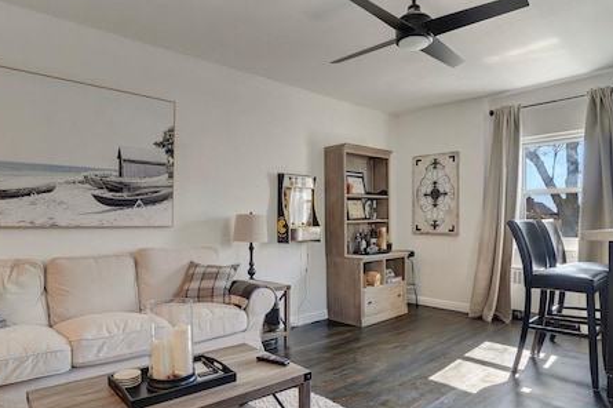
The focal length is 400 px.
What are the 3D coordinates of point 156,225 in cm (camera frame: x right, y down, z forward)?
(-125, 19, 334)

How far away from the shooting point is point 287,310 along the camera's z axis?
3497 mm

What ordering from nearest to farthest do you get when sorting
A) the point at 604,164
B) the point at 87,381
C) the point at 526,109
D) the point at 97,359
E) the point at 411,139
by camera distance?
the point at 87,381 → the point at 97,359 → the point at 604,164 → the point at 526,109 → the point at 411,139

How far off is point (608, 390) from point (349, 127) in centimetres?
369

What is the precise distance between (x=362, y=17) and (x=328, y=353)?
2.64 meters

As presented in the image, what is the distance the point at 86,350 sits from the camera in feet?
7.30

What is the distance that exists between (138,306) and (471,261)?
3.77m

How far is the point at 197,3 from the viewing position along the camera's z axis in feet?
9.14

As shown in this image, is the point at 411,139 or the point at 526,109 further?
the point at 411,139

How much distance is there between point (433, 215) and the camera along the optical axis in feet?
17.2

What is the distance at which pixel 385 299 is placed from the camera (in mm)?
4512

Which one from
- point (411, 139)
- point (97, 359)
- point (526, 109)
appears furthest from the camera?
point (411, 139)

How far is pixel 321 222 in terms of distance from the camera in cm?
473

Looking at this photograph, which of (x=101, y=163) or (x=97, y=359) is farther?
(x=101, y=163)

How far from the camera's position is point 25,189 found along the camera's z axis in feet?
9.10

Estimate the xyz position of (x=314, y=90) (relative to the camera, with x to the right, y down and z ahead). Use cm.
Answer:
(10, -127, 459)

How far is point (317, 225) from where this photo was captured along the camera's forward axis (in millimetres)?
4496

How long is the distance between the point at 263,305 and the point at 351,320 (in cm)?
153

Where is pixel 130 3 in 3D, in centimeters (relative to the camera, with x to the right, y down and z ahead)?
(-119, -134, 280)

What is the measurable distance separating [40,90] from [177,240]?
4.83 ft

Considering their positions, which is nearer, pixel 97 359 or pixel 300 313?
pixel 97 359

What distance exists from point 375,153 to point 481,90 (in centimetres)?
136

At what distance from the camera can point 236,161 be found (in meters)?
3.94
